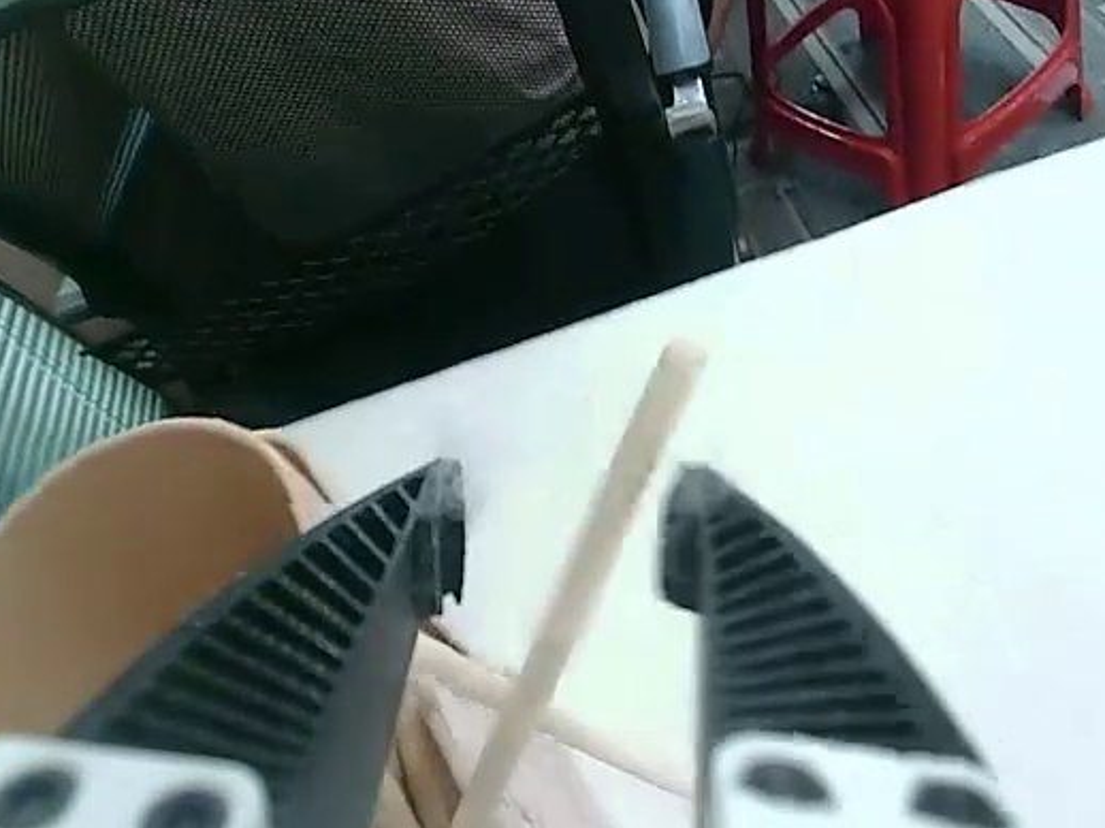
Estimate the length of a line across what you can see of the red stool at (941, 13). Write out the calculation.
Actual span ≈ 33.6 cm
Edges: (750, 25), (1080, 5)
Apparent span = √((1080 - 750)² + (25 - 5)²) = 331 px
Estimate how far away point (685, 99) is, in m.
0.544
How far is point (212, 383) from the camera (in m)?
0.647
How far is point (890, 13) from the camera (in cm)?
87.2
